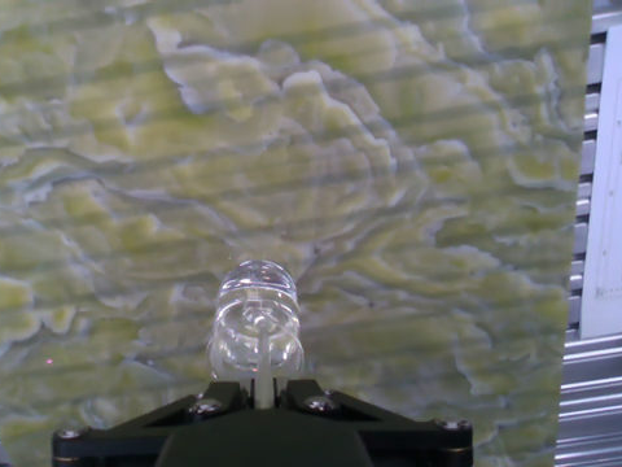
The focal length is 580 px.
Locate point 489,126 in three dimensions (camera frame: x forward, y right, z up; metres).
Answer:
(0.494, 0.146, 0.088)

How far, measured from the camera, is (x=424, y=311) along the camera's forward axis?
0.577 m

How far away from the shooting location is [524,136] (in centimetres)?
50.0

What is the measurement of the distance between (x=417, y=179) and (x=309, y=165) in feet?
0.313

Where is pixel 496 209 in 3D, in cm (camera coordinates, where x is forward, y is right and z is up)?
(53.0, 16.4, 2.1)

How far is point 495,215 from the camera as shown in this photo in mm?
533

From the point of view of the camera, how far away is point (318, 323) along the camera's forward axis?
0.574 metres

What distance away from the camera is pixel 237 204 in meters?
0.510

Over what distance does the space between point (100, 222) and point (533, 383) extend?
0.462 m

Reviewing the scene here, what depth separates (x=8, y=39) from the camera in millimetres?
433

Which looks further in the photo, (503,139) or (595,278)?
(595,278)

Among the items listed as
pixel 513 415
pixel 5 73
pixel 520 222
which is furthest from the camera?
pixel 513 415

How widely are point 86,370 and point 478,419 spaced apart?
1.362 feet

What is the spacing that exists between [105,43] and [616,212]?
17.97 inches

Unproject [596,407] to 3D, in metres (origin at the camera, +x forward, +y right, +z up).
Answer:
(0.651, 0.304, -0.186)

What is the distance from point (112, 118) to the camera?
467 mm

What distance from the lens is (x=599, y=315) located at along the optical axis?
592 mm

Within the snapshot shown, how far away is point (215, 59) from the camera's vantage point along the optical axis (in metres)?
0.451

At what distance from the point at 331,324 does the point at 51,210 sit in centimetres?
28.0

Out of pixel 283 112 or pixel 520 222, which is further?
pixel 520 222

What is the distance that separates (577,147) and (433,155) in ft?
0.393

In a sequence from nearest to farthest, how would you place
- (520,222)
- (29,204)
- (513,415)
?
(29,204) < (520,222) < (513,415)

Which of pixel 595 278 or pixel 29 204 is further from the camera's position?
pixel 595 278
